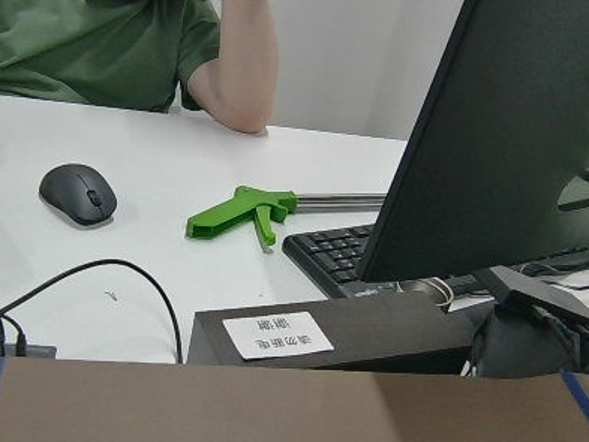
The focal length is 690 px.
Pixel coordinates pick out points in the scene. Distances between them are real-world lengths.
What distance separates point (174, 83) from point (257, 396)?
837 millimetres

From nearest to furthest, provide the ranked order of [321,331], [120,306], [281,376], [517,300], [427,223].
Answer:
[281,376], [427,223], [321,331], [120,306], [517,300]

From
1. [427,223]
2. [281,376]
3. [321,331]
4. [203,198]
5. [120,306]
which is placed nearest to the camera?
[281,376]

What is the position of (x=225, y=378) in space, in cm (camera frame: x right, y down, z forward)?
(-4.5, 10.3, 44.6)

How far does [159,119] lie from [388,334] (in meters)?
0.60

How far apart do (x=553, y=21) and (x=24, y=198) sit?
1.905 feet

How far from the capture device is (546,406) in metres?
0.49

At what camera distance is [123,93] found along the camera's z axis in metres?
1.13

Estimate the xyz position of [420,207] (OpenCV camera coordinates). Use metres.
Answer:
(0.088, -0.009, 0.497)

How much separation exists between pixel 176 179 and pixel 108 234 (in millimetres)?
171

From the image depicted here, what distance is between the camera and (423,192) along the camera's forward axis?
0.49m

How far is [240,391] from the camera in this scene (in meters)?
0.44

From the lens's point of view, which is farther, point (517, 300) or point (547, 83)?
point (517, 300)

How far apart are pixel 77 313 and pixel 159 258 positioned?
0.421 ft

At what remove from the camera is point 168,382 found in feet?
1.41

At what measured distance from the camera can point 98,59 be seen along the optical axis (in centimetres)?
109.8

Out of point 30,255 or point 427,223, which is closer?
point 427,223

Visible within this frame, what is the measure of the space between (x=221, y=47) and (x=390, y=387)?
0.69m

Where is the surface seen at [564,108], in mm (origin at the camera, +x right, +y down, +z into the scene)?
(189, -79, 508)

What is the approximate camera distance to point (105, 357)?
0.59m

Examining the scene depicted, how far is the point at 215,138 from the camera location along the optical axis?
1031 mm

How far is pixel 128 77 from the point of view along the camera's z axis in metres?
1.12

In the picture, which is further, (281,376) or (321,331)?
(321,331)
